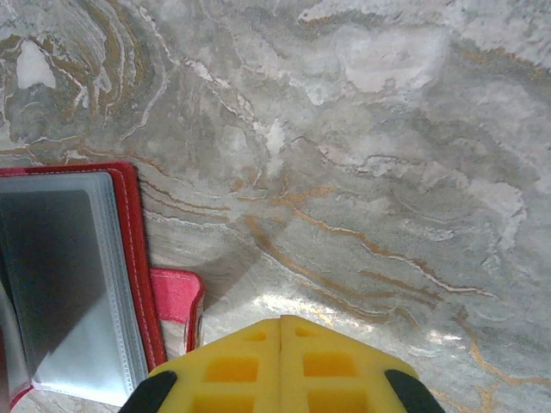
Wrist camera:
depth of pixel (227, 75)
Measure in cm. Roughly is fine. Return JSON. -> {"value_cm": 10}
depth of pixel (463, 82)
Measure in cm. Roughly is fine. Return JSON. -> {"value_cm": 8}
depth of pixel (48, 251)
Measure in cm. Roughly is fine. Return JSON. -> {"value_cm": 12}
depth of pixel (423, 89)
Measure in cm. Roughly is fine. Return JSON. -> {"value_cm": 8}
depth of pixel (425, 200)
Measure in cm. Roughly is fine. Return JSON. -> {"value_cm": 9}
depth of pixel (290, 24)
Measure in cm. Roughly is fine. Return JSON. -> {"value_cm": 9}
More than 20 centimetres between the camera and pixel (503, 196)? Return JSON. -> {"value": false}
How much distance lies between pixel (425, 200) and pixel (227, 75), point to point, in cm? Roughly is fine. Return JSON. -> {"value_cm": 7}
